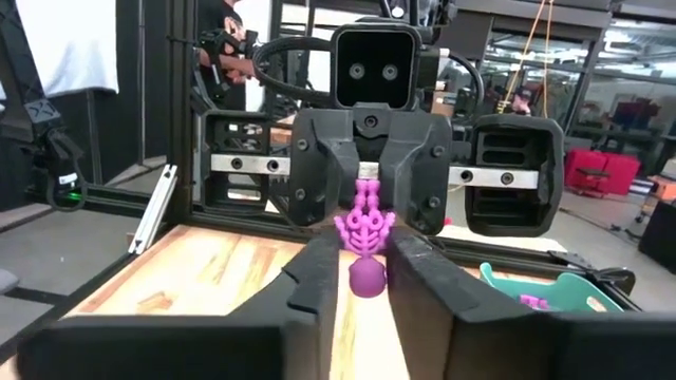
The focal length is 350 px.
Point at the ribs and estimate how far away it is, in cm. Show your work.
Location: (364, 226)
Edge pixels: (355, 183), (382, 290)
Size in the image = √((382 − 355)² + (290 − 183)²) = 110 px
True size ≈ 3.5 cm
Depth = focal length × true size / size in the image = 350 × 3.5 / 110 = 11.1 cm
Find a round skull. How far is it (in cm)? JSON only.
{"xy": [367, 277], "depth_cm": 10.1}
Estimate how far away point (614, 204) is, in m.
4.418
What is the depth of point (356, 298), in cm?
47.1
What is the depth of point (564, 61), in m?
4.394
